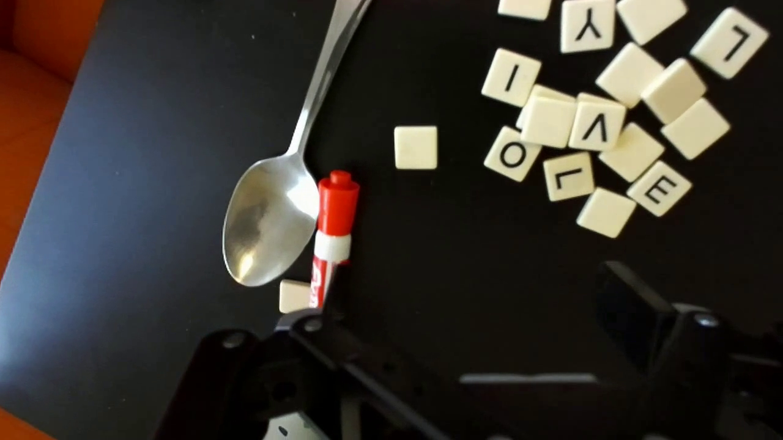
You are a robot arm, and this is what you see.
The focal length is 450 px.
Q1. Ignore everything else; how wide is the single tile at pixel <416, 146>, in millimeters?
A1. 19mm

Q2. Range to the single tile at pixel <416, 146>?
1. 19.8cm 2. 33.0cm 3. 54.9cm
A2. 1. 19.8cm

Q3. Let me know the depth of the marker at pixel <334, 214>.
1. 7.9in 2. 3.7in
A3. 1. 7.9in

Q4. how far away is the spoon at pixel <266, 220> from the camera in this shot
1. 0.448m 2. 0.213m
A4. 2. 0.213m

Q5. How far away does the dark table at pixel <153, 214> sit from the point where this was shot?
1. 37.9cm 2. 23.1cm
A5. 2. 23.1cm

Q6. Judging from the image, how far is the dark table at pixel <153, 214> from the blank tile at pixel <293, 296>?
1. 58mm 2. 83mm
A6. 2. 83mm

